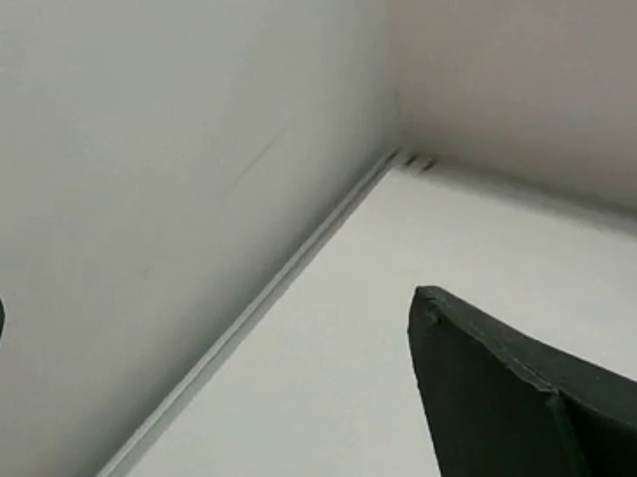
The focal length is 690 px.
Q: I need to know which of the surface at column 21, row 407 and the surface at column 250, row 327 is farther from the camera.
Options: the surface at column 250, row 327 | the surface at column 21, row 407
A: the surface at column 250, row 327
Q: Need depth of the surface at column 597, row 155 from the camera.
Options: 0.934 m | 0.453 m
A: 0.934 m
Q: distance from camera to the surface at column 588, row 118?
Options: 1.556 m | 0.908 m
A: 0.908 m
